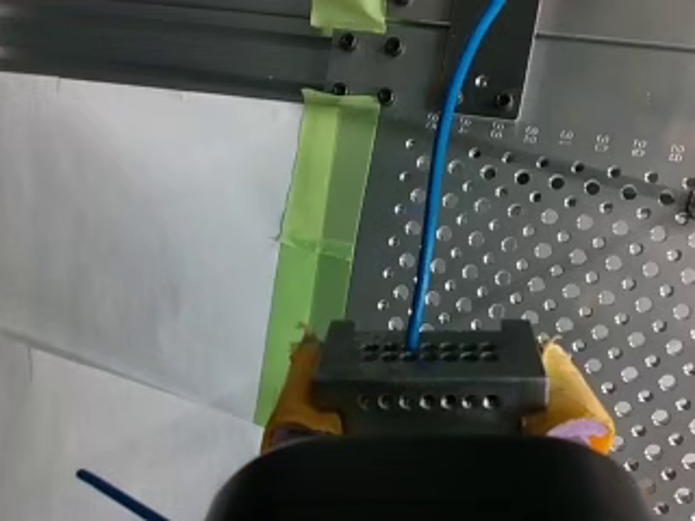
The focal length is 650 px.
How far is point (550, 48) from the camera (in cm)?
37.6
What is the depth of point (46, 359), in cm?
46.7
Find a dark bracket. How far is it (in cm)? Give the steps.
Position in the image: (457, 387)
Endpoints: (316, 378), (546, 378)
Apparent size = 546 - 316 = 230 px
True size ≈ 4.1 cm
Depth = focal length × true size / apparent size = 650 × 4.1 / 230 = 11.6 cm
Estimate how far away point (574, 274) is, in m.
0.376
